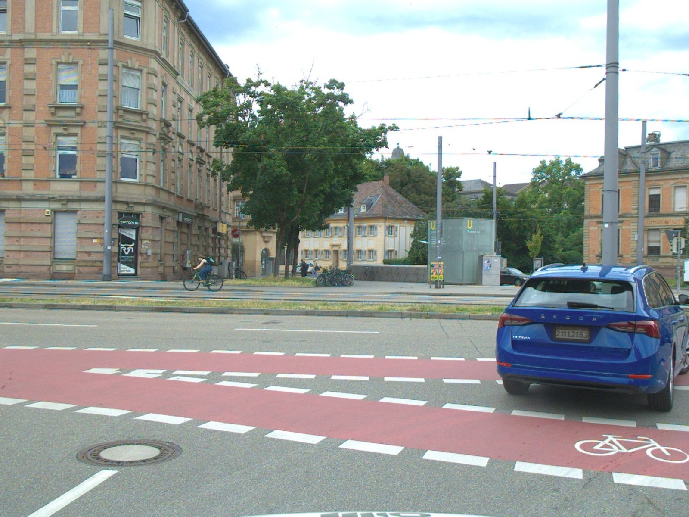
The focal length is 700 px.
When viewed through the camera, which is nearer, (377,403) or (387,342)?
(377,403)

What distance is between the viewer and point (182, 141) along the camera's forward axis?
43.1 m

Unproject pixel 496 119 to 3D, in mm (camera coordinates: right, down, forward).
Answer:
(4643, -4064, 21303)

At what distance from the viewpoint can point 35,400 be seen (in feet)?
24.0

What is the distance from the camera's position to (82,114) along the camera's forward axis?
35116mm

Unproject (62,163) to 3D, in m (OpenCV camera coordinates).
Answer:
(-15.36, -4.92, 37.71)

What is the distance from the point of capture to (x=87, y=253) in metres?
35.1

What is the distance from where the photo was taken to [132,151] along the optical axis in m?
36.2

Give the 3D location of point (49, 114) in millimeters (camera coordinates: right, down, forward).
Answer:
(-14991, -6964, 35143)

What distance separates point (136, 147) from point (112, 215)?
12.3 feet

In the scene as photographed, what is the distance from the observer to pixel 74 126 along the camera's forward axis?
3500cm

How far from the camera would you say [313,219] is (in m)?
44.7

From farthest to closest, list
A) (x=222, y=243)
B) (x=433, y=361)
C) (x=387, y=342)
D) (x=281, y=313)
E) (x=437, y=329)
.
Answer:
(x=222, y=243) → (x=281, y=313) → (x=437, y=329) → (x=387, y=342) → (x=433, y=361)

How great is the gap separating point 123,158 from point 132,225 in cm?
363

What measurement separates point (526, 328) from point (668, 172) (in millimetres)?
72386

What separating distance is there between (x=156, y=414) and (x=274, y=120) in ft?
102

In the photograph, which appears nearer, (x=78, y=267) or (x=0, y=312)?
(x=0, y=312)

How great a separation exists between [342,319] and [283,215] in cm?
2432

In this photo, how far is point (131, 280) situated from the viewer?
3559 cm

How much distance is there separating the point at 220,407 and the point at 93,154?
28008 mm

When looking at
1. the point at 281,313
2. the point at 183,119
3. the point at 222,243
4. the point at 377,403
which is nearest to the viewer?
the point at 377,403

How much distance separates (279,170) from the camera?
34575 mm
